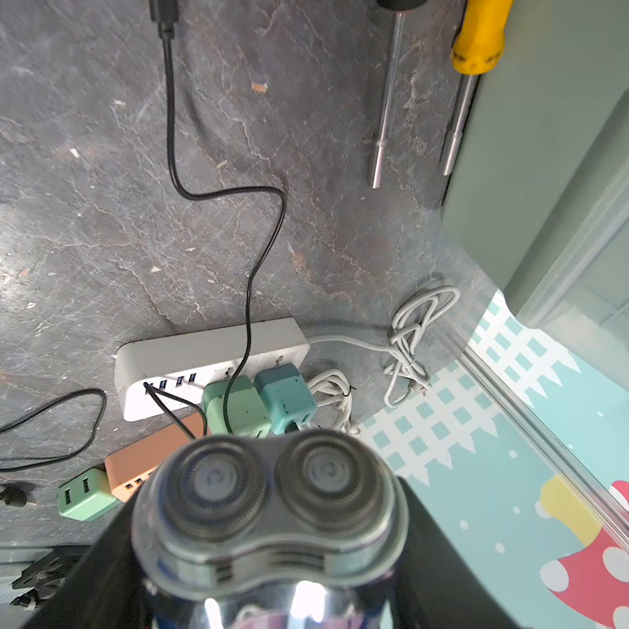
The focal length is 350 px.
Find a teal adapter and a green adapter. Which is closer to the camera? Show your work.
Teal adapter: pixel (291, 407), depth ≈ 28.6 cm
Green adapter: pixel (85, 499), depth ≈ 32.1 cm
Compare the depths: 28.6 < 32.1
Answer: teal adapter
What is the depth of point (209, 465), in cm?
6.9
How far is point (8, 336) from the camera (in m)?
0.20
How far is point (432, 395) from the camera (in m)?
0.83
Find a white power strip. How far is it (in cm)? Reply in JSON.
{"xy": [187, 361], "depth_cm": 25.3}
